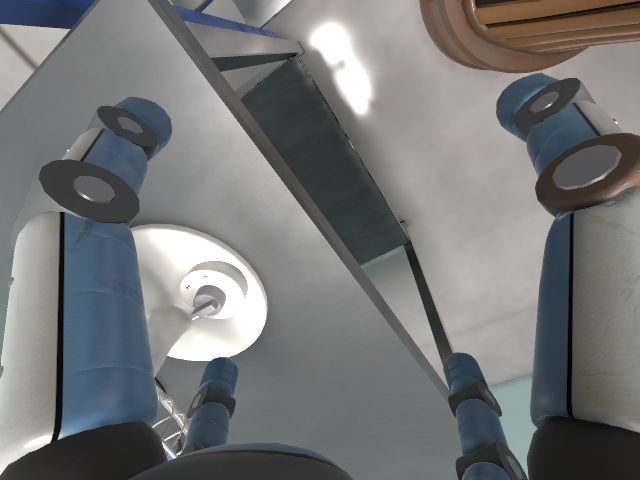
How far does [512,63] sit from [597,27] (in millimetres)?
307

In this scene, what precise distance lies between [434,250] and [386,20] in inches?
42.23

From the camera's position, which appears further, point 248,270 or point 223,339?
point 223,339

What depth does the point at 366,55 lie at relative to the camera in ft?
4.06

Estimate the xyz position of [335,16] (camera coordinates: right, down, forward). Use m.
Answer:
(0.058, -0.835, 1.177)

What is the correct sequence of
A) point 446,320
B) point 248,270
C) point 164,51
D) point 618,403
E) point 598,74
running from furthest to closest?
point 446,320 > point 598,74 > point 248,270 > point 164,51 > point 618,403

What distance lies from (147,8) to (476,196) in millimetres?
1546

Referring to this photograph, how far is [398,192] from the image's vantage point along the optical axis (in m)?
1.52

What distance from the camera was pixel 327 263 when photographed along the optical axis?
355 mm

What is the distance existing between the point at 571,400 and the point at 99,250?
3.50 inches

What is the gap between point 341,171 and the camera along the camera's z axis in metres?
1.27

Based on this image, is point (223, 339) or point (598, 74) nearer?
point (223, 339)

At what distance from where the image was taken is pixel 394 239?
4.665 ft

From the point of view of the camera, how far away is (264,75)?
44.17 inches

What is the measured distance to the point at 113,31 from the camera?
25.0cm

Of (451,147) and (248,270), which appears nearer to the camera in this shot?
(248,270)

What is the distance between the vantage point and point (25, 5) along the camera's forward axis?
0.23 m

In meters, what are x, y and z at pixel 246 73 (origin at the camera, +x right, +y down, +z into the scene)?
(-0.301, -0.683, 1.292)

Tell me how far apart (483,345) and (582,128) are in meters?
2.29

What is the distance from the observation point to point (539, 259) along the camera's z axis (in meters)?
1.67

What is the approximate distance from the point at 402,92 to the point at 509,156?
22.37 inches

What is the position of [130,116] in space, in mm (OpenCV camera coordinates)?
(-67, -44, 112)

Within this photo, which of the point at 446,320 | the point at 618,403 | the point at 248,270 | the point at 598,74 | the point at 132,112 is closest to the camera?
the point at 618,403
